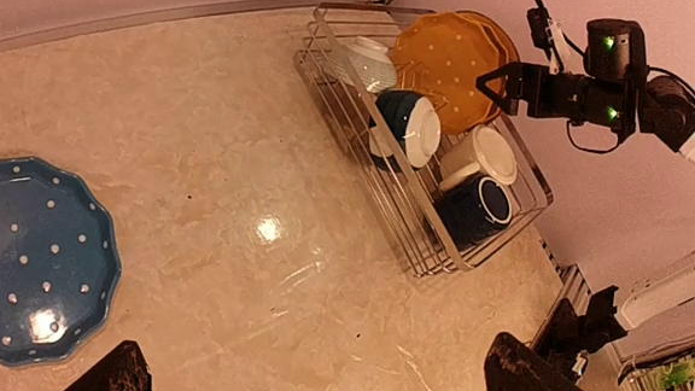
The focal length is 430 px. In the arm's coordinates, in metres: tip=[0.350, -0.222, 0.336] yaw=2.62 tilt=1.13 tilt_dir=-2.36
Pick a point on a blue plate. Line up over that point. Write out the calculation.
Blue plate: at (23, 267)
Going straight down, the gripper lands at: (147, 389)
Offset right in the image ≈ -0.132 m
Offset up in the image ≈ 0.088 m
Image right, in the arm's axes = (cos(yaw), sin(yaw)) = (cos(2.62), sin(2.62)) = (-0.867, 0.498)
Image up, in the arm's axes = (-sin(yaw), cos(yaw)) = (-0.498, -0.867)
Move = offset right × image right + offset up × image up = -0.132 × (-0.867, 0.498) + 0.088 × (-0.498, -0.867) = (0.071, -0.142) m
Target = tip + move = (0.350, -0.222) + (0.071, -0.142) = (0.421, -0.364) m
Distance to move = √(0.071² + (-0.142)²) = 0.159 m
Lined up before the move (within 0.02 m)? 0.159 ≥ 0.02, so no
